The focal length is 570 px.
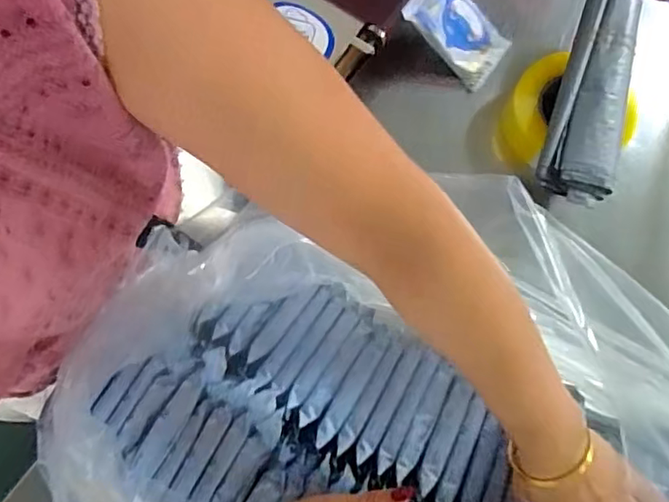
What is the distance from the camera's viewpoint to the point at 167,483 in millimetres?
488

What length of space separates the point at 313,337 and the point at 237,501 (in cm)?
15.5

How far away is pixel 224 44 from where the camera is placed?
0.754 ft

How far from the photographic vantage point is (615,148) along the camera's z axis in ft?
1.948

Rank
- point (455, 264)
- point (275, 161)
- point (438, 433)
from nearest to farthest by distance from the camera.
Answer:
point (275, 161) < point (455, 264) < point (438, 433)

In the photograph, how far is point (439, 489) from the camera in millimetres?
544

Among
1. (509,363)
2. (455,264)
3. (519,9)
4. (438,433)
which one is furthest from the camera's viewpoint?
(519,9)

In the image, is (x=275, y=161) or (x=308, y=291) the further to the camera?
(x=308, y=291)

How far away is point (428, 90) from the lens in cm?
71.5

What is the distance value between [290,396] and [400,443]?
0.112 m

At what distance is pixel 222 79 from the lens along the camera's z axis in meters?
0.234

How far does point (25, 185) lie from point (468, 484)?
0.459 m

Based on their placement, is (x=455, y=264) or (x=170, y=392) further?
(x=170, y=392)

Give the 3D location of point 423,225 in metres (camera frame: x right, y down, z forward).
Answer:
(0.049, -0.015, 0.312)

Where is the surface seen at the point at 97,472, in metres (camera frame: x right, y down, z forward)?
(-0.170, 0.157, 0.431)

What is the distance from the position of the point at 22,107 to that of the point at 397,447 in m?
0.454

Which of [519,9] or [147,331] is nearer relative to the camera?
[147,331]

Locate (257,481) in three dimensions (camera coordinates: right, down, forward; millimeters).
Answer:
(-63, 186, 490)

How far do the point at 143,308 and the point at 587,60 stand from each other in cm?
53.6

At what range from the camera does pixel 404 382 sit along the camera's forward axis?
0.565 m

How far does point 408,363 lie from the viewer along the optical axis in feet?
1.863

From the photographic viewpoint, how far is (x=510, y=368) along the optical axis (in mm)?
367

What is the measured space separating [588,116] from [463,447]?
0.363 meters
